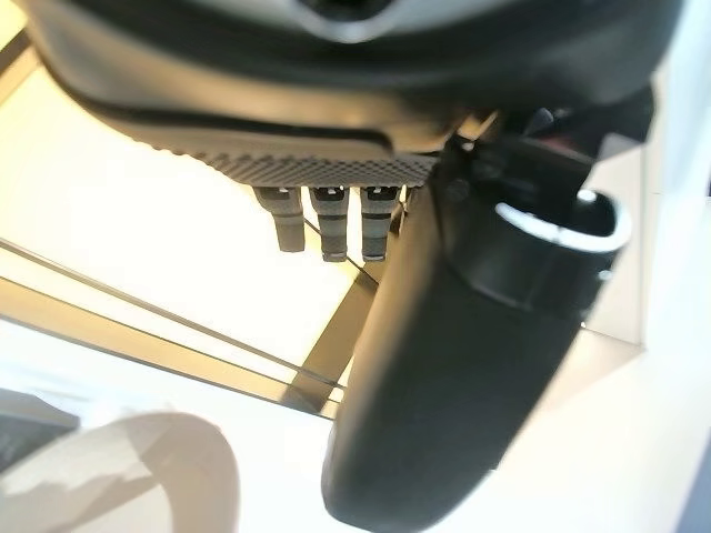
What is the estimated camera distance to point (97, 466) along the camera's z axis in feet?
0.796

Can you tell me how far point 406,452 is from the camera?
0.070m

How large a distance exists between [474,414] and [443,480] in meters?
0.020

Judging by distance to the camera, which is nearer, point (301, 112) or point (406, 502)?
point (301, 112)

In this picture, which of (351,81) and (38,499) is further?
(38,499)

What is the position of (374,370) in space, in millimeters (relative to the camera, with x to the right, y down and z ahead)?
(1, 18, 68)

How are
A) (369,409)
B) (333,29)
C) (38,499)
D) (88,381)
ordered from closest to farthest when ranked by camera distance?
(333,29)
(369,409)
(38,499)
(88,381)

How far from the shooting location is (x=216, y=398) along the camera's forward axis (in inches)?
19.87

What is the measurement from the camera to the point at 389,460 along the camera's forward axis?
7.2 centimetres

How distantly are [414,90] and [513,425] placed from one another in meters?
0.059

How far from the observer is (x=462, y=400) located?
0.204ft

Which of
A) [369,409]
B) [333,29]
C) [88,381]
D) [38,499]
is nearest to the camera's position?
[333,29]

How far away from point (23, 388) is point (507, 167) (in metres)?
0.415

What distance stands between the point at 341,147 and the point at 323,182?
0.99 inches

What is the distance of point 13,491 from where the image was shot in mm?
217

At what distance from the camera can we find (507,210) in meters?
0.052

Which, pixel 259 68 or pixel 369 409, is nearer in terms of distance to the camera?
pixel 259 68

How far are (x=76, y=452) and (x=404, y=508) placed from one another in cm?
28.8

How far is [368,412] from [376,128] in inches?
2.14

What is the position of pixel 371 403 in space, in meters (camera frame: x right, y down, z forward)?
(0.000, 0.025, 0.069)

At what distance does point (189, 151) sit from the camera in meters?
0.061

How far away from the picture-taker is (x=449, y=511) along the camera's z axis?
0.078 meters

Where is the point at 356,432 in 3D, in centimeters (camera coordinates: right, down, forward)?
(-0.3, 3.3, 7.4)
